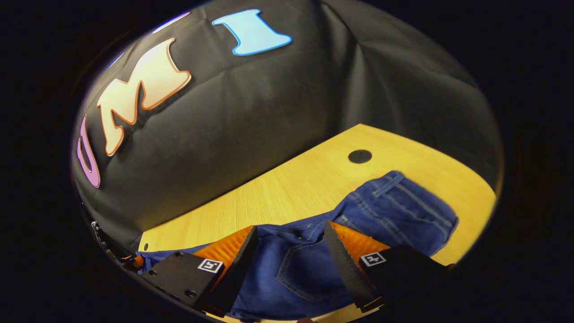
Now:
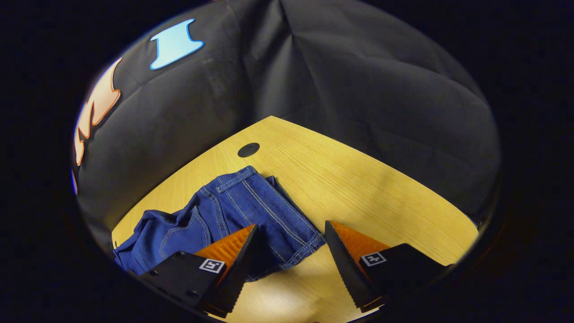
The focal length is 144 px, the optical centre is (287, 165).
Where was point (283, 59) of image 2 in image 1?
[360, 68]
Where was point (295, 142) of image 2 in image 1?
[404, 150]
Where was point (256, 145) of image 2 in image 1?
[366, 152]
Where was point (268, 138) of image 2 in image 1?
[375, 146]
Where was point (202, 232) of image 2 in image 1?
hidden
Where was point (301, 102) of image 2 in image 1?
[378, 111]
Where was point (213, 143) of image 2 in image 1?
[305, 147]
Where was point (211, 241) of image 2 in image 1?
hidden
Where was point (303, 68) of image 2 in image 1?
[376, 78]
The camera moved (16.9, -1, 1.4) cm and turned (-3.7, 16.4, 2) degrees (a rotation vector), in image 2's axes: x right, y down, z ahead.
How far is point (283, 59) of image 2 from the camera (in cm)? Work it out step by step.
In image 1: (360, 68)
Lens distortion: too large to triangulate
Depth ≈ 40.8 cm
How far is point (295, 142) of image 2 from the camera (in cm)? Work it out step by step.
In image 1: (404, 150)
Lens distortion: too large to triangulate
Depth ≈ 29.7 cm
